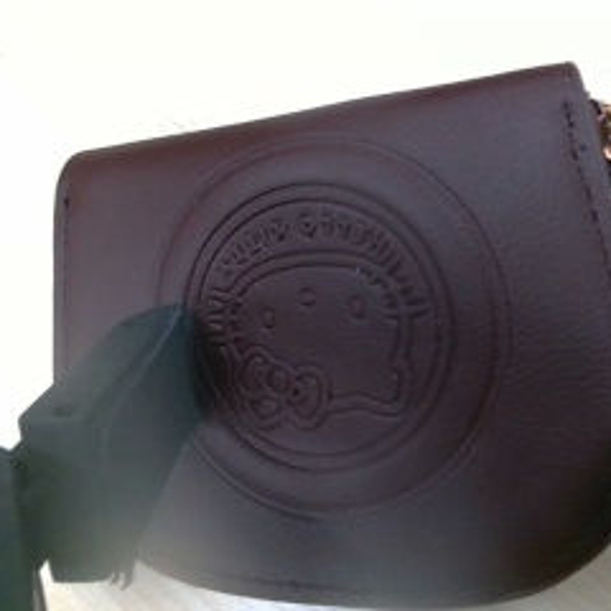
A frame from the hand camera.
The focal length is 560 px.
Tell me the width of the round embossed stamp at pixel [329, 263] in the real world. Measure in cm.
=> approximately 5.3 centimeters
